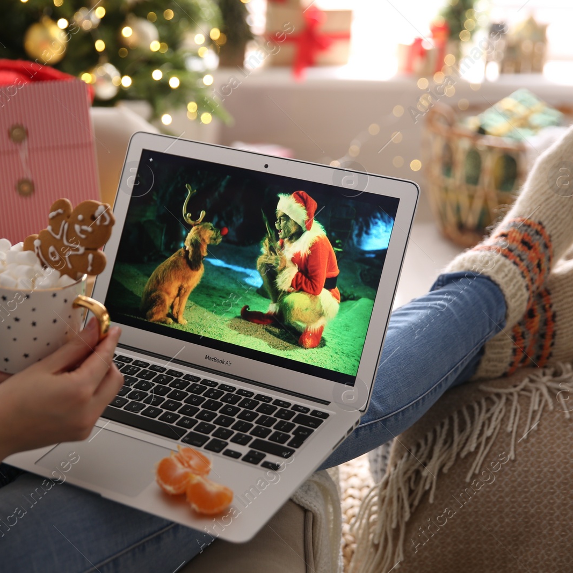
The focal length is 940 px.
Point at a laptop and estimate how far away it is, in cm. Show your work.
Location: (238, 325)
Opposite edges: (156, 514), (307, 163)
Apparent span = √((307 - 156)² + (514 - 163)²) = 382 px
True span ≈ 37.0 cm
Distance from the camera = focal length · true span / apparent span = 940 · 37.0 / 382 = 91.0 cm
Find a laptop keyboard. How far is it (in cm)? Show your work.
Location: (211, 414)
Opposite edges: (120, 392), (309, 436)
Apparent span = √((309 - 120)² + (436 - 392)²) = 194 px
True span ≈ 18.3 cm
Distance from the camera = focal length · true span / apparent span = 940 · 18.3 / 194 = 88.7 cm
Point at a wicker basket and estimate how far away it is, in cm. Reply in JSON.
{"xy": [486, 160], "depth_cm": 198.2}
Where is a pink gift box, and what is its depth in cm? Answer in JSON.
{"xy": [15, 158], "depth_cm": 121.4}
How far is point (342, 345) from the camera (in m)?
0.898
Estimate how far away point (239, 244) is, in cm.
92.5
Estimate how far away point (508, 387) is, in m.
1.080
